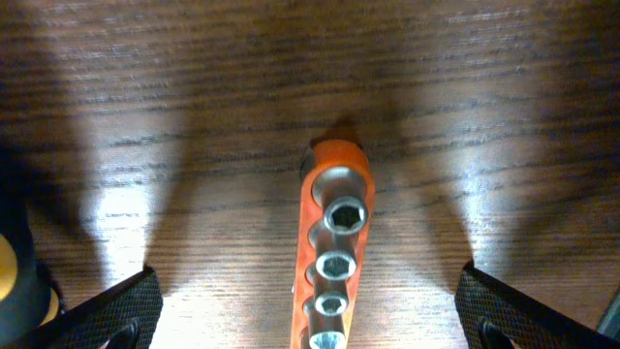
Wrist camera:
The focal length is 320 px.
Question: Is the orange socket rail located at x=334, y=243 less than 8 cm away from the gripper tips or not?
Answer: yes

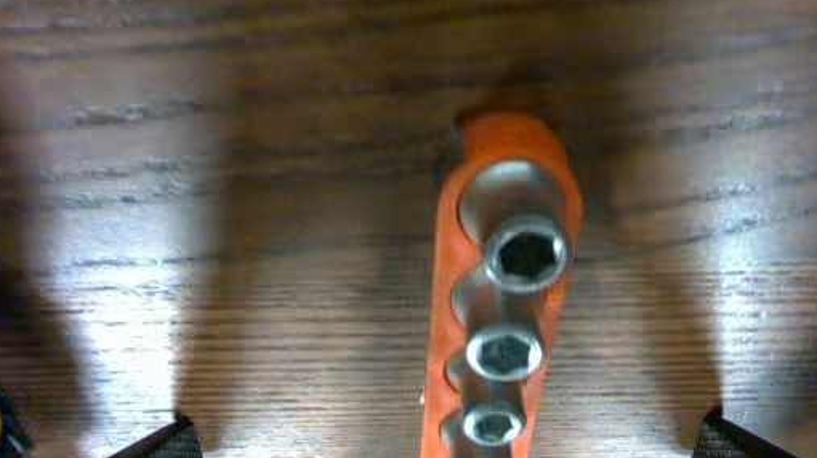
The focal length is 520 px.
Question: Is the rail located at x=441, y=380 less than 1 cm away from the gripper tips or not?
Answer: no

